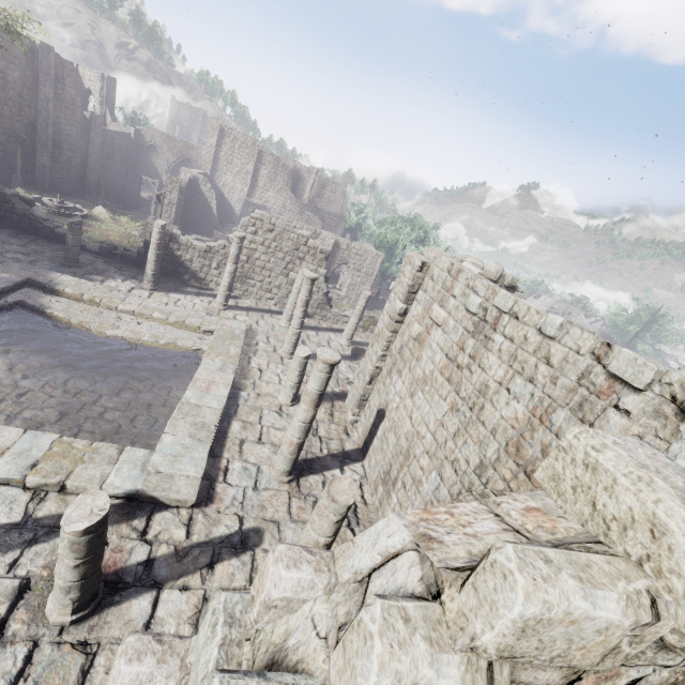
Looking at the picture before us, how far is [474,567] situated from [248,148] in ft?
169

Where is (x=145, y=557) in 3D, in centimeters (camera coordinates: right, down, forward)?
(-378, 410, 655)

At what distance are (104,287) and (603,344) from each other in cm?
1715

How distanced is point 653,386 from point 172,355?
13.6 meters

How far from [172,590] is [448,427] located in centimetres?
629

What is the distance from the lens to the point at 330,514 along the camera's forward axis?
5.30 metres

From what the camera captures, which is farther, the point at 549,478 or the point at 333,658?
the point at 549,478

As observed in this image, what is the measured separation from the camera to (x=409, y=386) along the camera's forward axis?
987cm

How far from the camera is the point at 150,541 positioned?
22.4 ft

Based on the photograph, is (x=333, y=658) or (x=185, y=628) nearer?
(x=333, y=658)

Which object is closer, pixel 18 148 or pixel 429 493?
pixel 429 493

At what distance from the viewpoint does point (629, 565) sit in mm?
1206

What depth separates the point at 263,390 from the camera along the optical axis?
1277 cm

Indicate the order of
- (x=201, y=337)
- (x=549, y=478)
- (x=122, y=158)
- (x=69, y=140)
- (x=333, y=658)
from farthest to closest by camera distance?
(x=122, y=158)
(x=69, y=140)
(x=201, y=337)
(x=549, y=478)
(x=333, y=658)

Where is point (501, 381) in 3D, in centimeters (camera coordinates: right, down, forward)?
(311, 76, 670)

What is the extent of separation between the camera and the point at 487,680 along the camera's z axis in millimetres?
1100

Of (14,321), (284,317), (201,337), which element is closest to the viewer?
(14,321)

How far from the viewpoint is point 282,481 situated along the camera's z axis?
30.6 ft

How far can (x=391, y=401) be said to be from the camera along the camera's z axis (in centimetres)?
1064

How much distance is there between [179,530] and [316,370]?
4436mm

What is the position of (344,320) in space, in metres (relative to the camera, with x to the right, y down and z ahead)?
(0.10, -1.42, 22.11)

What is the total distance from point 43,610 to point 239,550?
3157 millimetres

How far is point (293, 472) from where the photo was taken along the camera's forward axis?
966 centimetres
